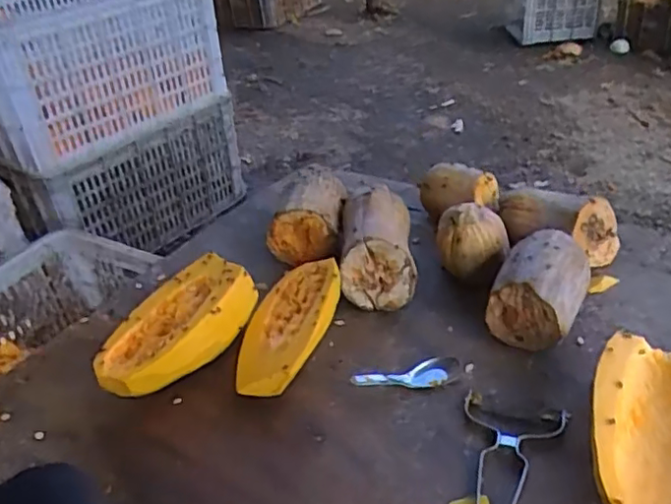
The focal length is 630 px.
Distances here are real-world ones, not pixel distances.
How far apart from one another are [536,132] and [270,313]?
6.507 feet

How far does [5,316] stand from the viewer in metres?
1.096

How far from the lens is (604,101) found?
2.457 metres

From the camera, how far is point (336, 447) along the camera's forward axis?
0.623 m

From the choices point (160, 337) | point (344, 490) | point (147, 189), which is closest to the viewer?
point (344, 490)

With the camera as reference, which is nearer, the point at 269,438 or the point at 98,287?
the point at 269,438

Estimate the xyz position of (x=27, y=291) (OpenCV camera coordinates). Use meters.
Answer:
(-0.559, 0.072, 1.142)

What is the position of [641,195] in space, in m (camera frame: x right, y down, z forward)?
(0.838, -0.155, 1.725)

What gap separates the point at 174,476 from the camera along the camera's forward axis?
24.61 inches

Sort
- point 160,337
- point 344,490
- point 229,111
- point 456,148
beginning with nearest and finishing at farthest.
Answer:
point 344,490, point 160,337, point 229,111, point 456,148

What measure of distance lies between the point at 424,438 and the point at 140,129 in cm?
139.4

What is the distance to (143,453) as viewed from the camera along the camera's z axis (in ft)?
2.153

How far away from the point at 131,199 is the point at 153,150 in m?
0.172

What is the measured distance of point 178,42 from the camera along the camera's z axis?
2.204 metres

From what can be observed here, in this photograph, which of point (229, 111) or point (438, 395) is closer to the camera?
point (438, 395)

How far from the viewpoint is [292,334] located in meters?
0.715

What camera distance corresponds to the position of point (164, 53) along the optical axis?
7.290 ft

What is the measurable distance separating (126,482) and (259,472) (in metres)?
0.134

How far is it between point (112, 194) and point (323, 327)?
1112 millimetres

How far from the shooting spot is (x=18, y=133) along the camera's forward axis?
1413 millimetres

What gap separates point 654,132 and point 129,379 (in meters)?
1.948

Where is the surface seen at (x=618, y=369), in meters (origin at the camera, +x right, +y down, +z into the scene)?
(0.273, 0.113, 0.608)

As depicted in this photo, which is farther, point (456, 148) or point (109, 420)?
point (456, 148)
